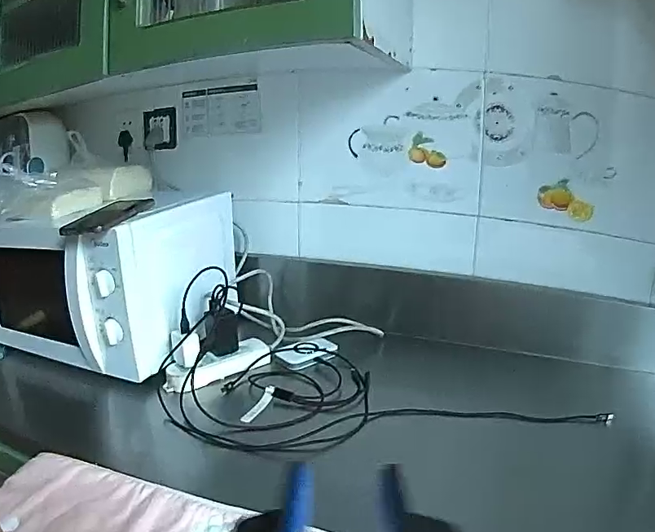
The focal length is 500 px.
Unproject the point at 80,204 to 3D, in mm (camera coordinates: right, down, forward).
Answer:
(-422, -119, 788)

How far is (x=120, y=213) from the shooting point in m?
0.704

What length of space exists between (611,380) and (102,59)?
3.096 ft

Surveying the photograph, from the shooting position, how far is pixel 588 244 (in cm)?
78.0

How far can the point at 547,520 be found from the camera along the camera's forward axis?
0.442 meters

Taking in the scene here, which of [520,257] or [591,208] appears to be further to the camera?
[520,257]

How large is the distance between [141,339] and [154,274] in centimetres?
9.8

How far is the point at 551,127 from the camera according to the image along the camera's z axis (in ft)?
2.478

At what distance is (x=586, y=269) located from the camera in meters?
0.790

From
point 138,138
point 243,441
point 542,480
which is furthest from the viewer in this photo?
point 138,138

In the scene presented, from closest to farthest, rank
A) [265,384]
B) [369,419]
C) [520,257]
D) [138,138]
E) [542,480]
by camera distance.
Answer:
[542,480]
[369,419]
[265,384]
[520,257]
[138,138]

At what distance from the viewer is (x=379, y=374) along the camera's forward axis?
30.24 inches

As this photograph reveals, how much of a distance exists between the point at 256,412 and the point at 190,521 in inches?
9.05

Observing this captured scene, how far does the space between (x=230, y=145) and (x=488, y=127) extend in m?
0.483

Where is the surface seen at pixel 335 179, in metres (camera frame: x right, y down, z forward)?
(0.014, -0.158, 0.910)

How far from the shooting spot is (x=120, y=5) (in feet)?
1.977

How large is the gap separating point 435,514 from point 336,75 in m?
0.720

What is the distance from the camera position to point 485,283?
2.776 feet

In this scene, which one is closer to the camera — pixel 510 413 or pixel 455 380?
pixel 510 413

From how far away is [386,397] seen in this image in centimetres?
69.4

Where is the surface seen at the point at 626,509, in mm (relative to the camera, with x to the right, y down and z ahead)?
(339, 259, 442)

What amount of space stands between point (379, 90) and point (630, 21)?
0.459 metres
